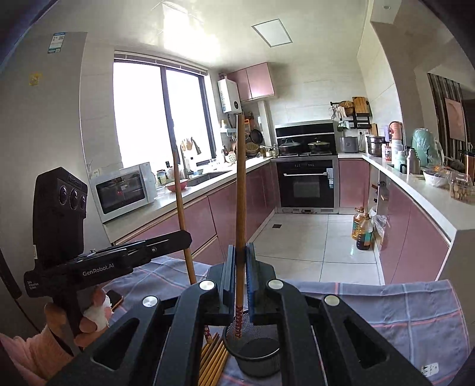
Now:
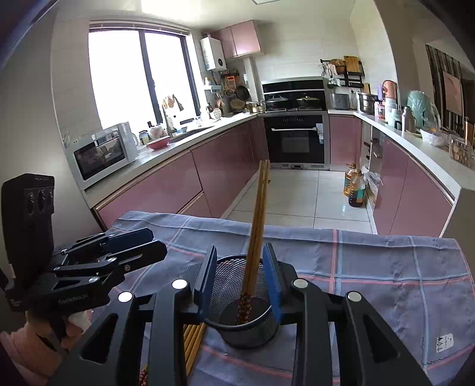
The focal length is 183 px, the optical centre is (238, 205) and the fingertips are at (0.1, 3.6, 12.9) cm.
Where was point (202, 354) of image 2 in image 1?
[222, 380]
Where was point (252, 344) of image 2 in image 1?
[264, 373]
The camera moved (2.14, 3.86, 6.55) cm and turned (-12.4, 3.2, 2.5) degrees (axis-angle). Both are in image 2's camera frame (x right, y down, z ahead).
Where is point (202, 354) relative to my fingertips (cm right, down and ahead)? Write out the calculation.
Match in image 1: (222, 380)
Lens distortion: too large to triangulate
Depth ≈ 17.7 cm
Right of the camera ≈ -4.7 cm
Down from the camera ≈ 19.5 cm
Offset = (right, down, depth) - fingertips = (-4.7, 19.5, 17.7) - (0.1, 3.6, 12.9) = (-4.8, 15.9, 4.8) cm
Between the fingers? no
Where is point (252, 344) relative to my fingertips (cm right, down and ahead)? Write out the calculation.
Match in image 1: (264, 373)
Lens distortion: too large to triangulate
Depth ≈ 17.1 cm
Right of the camera ≈ 1.7 cm
Down from the camera ≈ 16.5 cm
Offset = (right, down, depth) - fingertips = (1.7, 16.5, 17.1) - (0.1, 3.6, 12.9) = (1.6, 12.9, 4.2) cm
Between the fingers? no
